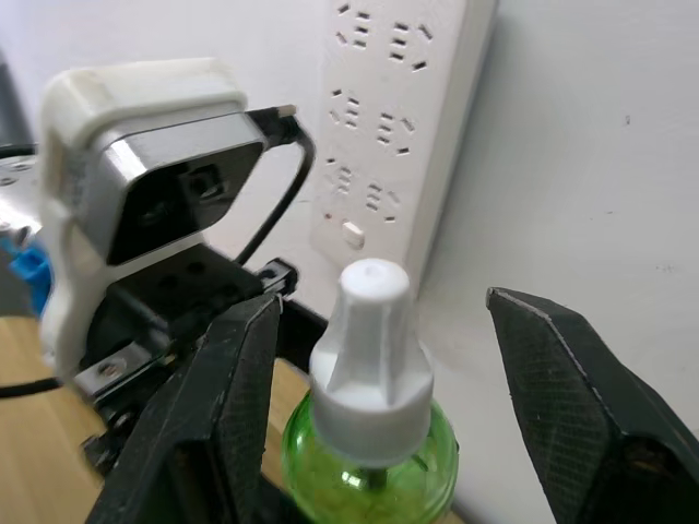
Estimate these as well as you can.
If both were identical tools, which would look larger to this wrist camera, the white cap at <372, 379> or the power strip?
the white cap
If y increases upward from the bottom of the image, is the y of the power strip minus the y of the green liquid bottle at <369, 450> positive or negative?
positive
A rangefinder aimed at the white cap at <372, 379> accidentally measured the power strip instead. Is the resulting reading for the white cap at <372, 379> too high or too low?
too high
